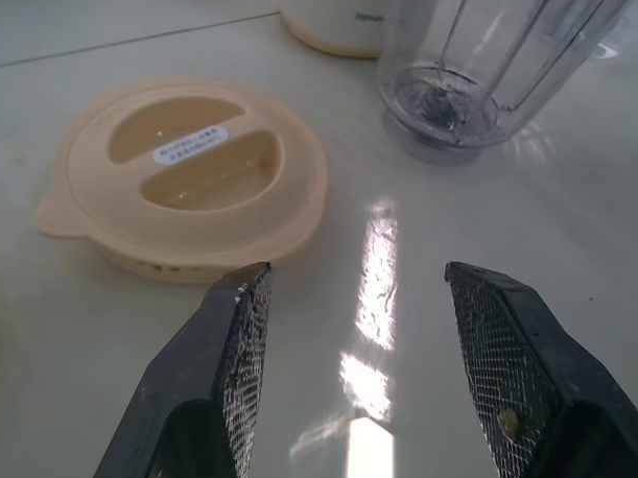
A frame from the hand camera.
Is the point at (x=518, y=462) less than 1 inch from the camera? Yes or no?
No.
Order the point at (x=113, y=182) and the point at (x=451, y=170) by distance to the camera: which is closest?
point at (x=113, y=182)
please estimate depth for the point at (x=258, y=296)
(in inches) Round it. Leave out the unit.
3
Would you say the point at (x=538, y=437) lies more than 2 inches from where the camera is? Yes or no?
Yes.
checking depth order, the point at (x=506, y=434) or the point at (x=260, y=145) nearer the camera?
point at (x=506, y=434)
